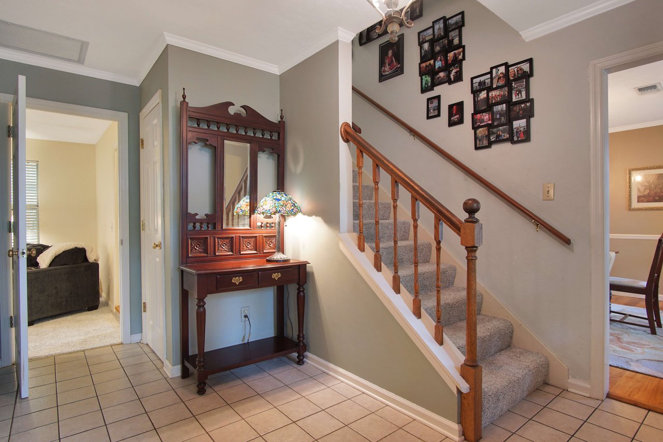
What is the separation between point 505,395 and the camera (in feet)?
6.61

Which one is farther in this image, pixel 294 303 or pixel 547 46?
pixel 294 303

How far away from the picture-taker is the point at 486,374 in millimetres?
2113

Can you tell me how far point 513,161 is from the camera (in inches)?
103

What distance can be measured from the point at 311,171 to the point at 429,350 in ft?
5.15

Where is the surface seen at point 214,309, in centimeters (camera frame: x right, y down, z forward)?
(-92, 69, 281)

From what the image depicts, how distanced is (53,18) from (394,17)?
2313 millimetres

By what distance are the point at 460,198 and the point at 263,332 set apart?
6.57 feet

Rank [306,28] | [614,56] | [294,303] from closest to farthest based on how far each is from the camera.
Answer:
1. [614,56]
2. [306,28]
3. [294,303]

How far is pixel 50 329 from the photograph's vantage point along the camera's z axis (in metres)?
3.82

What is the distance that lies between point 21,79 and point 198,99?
1.06 metres

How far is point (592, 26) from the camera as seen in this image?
2.19 meters

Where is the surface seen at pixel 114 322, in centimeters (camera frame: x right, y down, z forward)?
(-246, 114, 406)

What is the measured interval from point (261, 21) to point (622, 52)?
222cm

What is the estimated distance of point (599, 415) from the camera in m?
2.01

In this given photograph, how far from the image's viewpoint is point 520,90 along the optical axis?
254cm

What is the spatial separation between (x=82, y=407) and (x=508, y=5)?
139 inches

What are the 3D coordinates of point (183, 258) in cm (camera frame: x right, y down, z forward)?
(-107, 27, 259)

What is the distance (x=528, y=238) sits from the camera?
253 centimetres

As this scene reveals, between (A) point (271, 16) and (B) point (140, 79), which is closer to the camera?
(A) point (271, 16)

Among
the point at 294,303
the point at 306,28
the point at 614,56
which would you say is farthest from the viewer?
the point at 294,303

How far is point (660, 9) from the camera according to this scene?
6.37 feet

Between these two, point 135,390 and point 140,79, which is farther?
point 140,79
